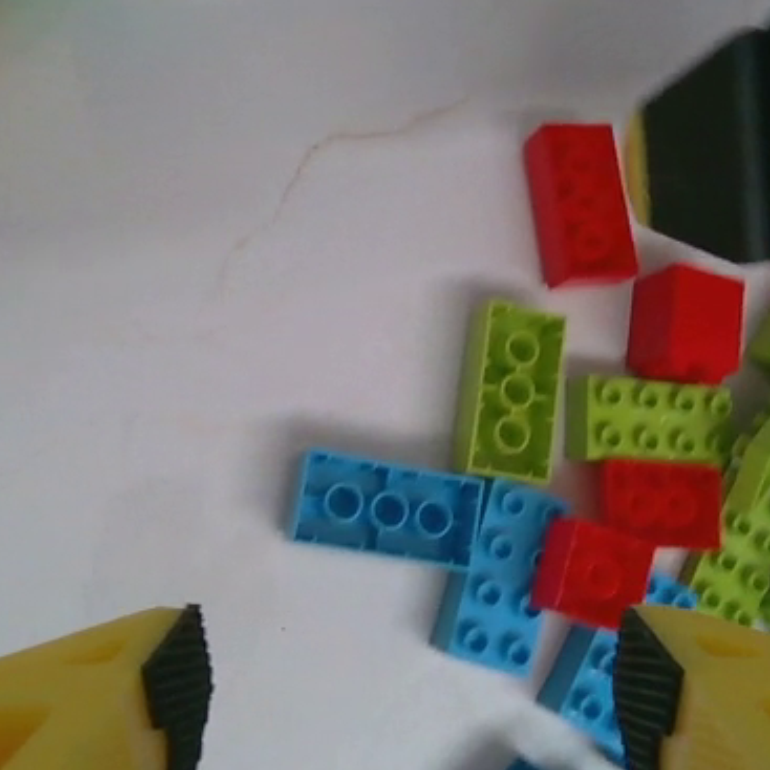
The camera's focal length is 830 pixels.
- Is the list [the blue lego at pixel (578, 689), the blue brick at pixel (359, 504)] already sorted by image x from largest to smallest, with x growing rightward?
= yes
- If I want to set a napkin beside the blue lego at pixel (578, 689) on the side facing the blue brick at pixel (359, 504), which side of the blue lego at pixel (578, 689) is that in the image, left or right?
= left
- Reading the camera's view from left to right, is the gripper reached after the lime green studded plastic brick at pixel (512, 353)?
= no
